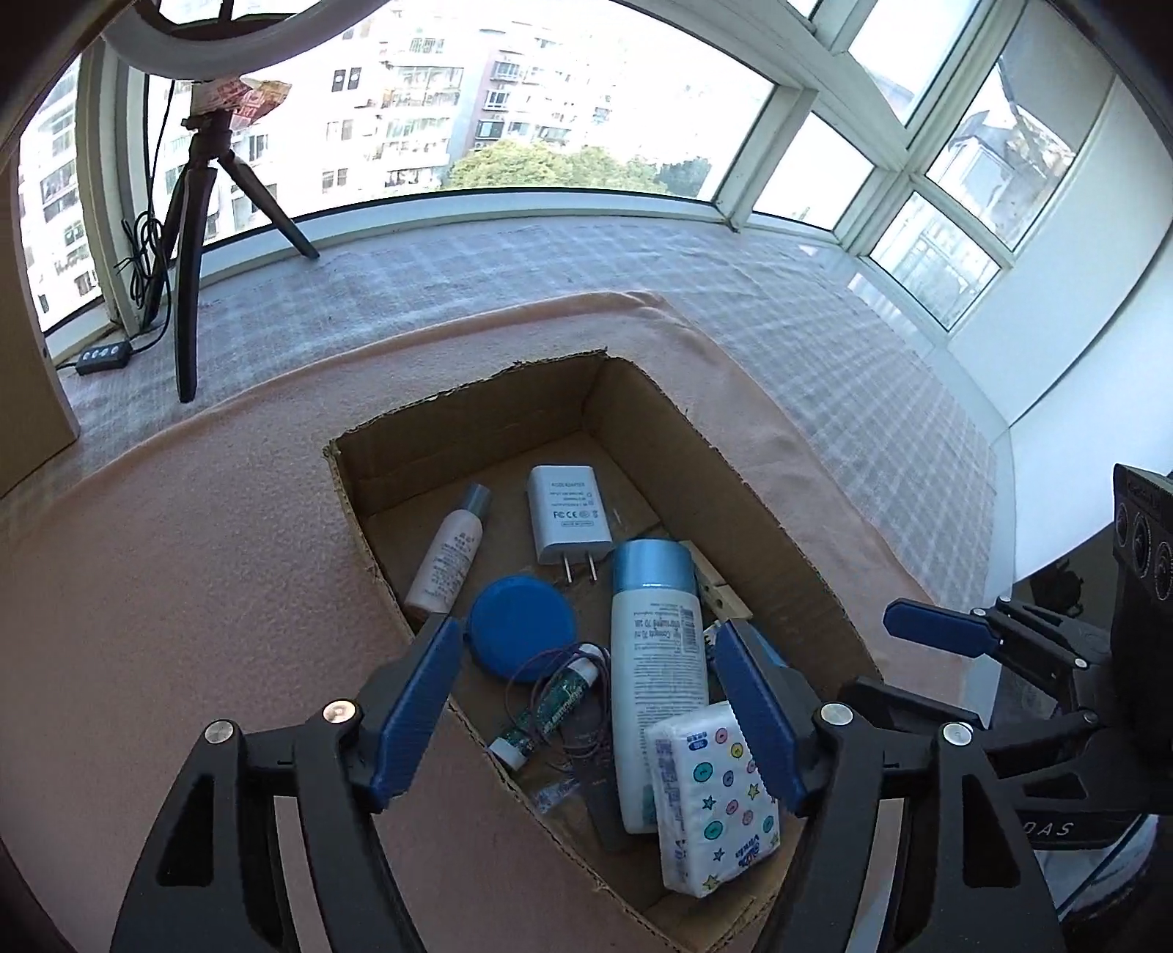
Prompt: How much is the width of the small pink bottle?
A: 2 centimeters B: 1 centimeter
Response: A

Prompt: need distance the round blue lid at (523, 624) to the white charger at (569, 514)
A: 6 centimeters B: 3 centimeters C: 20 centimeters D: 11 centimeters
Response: A

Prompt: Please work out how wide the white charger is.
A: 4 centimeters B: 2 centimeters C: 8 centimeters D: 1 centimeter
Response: A

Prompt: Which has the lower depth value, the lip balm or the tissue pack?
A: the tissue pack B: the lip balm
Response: A

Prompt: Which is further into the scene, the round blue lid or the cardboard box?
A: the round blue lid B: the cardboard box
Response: B

